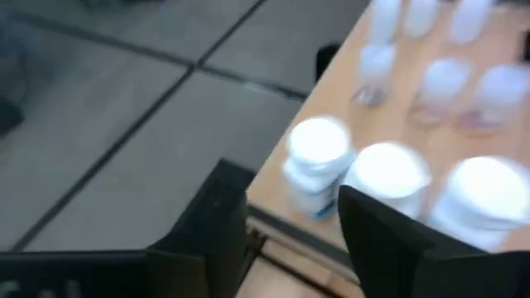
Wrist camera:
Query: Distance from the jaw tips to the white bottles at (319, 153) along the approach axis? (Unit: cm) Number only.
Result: 6.9
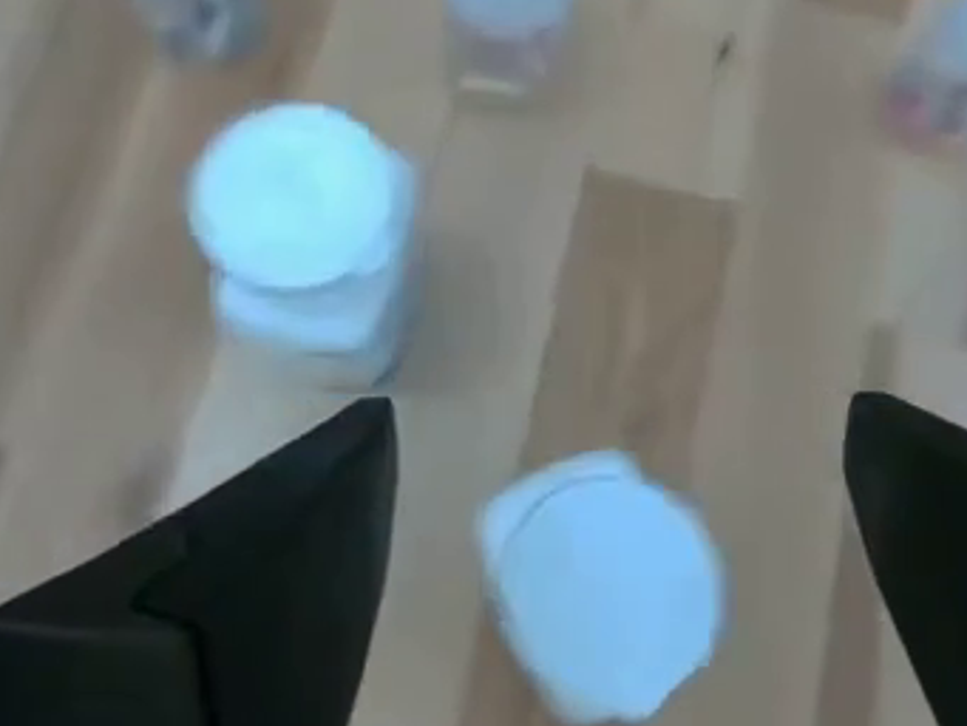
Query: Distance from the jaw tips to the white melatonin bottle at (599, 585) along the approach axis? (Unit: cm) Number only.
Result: 3.6
